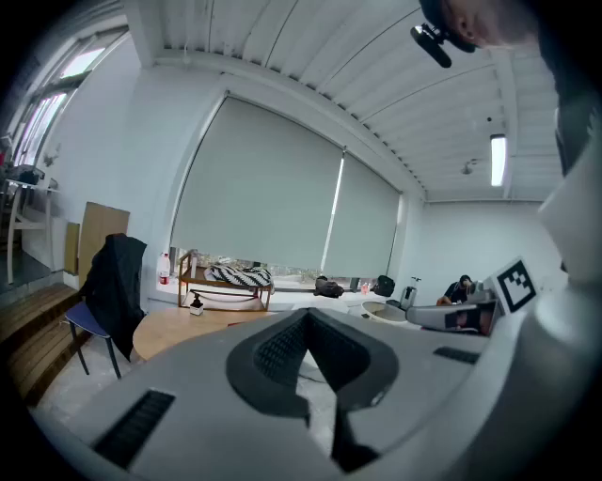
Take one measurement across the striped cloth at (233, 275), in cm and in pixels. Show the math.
True size: about 43.4 cm
Edges: (211, 274), (270, 277)
Size in pixels = sqrt((270 - 211)^2 + (277 - 274)^2) = 59 px
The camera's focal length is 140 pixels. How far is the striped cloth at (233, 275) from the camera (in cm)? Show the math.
Distance = focal length * true size / size in pixels = 140 * 43.4 / 59 = 103.0 cm
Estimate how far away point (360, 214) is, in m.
2.121
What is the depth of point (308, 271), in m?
2.037
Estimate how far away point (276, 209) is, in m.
1.522
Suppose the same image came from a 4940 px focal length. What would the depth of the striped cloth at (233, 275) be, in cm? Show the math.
Distance = focal length * true size / size in pixels = 4940 * 43.4 / 59 = 3633.8 cm
